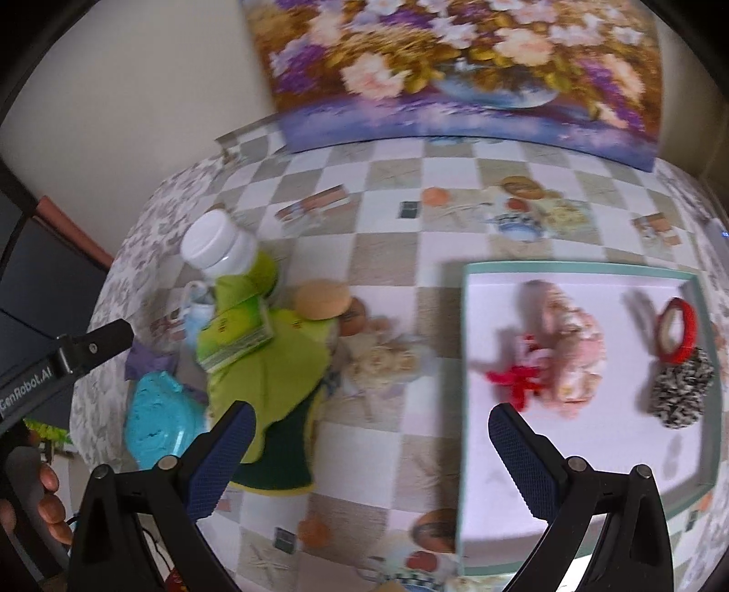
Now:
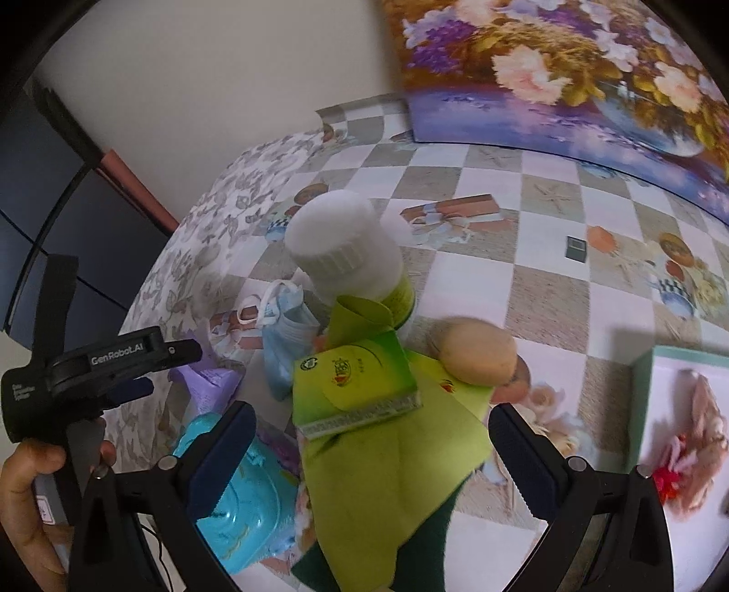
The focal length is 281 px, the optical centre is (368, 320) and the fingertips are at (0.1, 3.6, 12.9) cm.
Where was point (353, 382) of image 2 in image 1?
[228, 328]
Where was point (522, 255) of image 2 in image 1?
[362, 225]
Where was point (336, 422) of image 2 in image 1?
[222, 355]
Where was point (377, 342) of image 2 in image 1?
[245, 303]
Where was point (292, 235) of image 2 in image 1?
[184, 246]
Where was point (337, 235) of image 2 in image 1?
[209, 237]
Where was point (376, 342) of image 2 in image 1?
[244, 303]
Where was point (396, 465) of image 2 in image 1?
[261, 378]
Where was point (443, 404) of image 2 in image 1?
[292, 335]
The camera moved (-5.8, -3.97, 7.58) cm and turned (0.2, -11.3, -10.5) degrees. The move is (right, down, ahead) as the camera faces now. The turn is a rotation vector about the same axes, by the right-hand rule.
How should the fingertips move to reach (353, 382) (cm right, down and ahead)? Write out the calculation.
Match in image 1: (228, 328)
Lens distortion: small
Without the rotation = (228, 328) rotated by (-0.2, 11.3, 10.5) degrees = (292, 309)
Disparity in y = 309 - 382 = -73 px
Pixels from centre = 309 - 320 = -11 px
Depth = (focal length * move down - pixels from centre * move ahead) / disparity = (281 * (-3.97) - (-11) * 7.58) / (-73) = (-1115.57 - (-83.38)) / (-73) = -1032.19 / (-73) = 14.1 cm
Right of the camera = (x - centre x) * depth / focal length = (353 - 368) * 14.1 / 281 = -0.8 cm
Down from the camera = (y - centre y) * depth / focal length = (382 - 320) * 14.1 / 281 = 3.1 cm
Offset = (right, down, depth) - fingertips = (-0.8, 3.1, 14.1) - (0.1, 3.6, 12.9) = (-0.9, -0.5, 1.2) cm
Between the fingers? maybe
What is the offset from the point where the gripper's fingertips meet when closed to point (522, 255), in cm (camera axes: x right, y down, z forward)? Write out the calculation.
Match in image 1: (362, 225)
Lens distortion: too large to triangulate
Estimated depth: about 19.6 cm
Right of the camera: about 12.3 cm
Down from the camera: about -5.3 cm
Offset = (right, down, depth) - fingertips = (12.3, -5.3, 19.6) - (0.1, 3.6, 12.9) = (12.2, -8.9, 6.7) cm
Between the fingers? no
